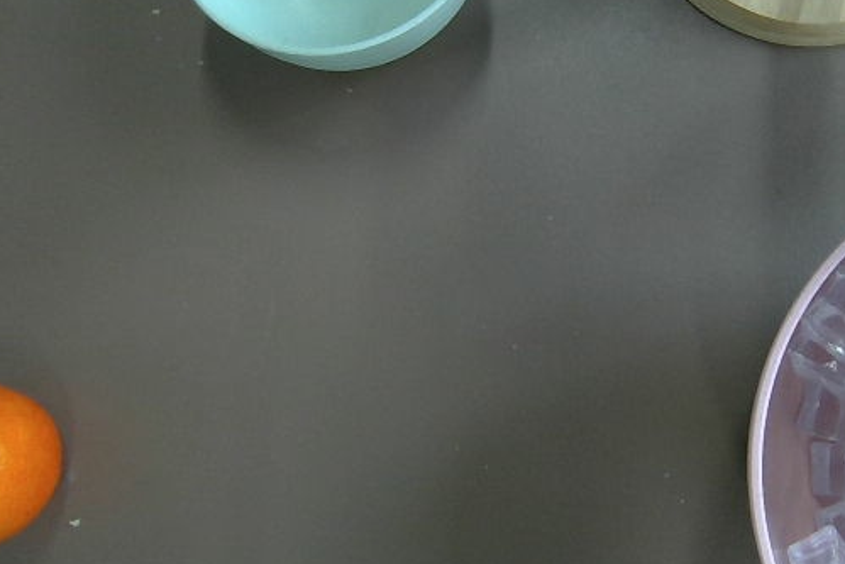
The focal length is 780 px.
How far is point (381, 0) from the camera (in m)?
0.364
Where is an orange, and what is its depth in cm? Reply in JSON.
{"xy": [16, 436], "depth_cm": 31.5}
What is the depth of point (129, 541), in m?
0.340
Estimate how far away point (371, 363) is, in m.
0.343
